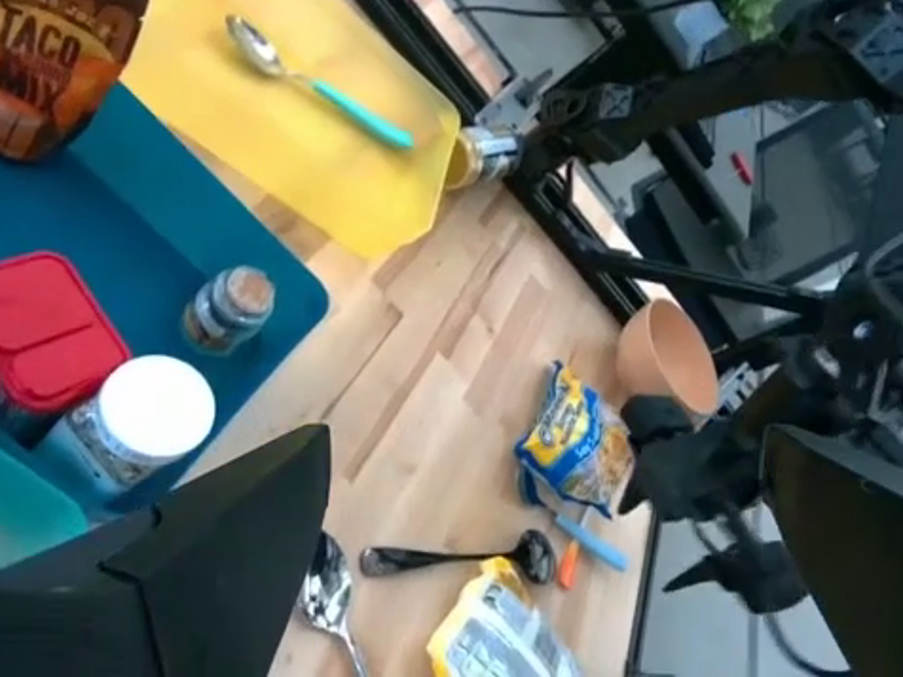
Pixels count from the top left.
Panning a tight window horizontally from the small spice jar at (230, 308) toward the taco mix packet at (48, 42): is that a pan to the right or left? Answer: left
Counting the small spice jar at (230, 308) and the taco mix packet at (48, 42), how many lie further right in the image than the taco mix packet at (48, 42): one or none? Answer: one
Were the photo printed and hung upside down on a wall, which of the white-lidded jar at (145, 420) or the taco mix packet at (48, 42) would be seen nearer the floor? Answer: the taco mix packet
To grab the white-lidded jar at (145, 420), should the operator jog the gripper to the left or right, as seen in the camera image? Answer: left
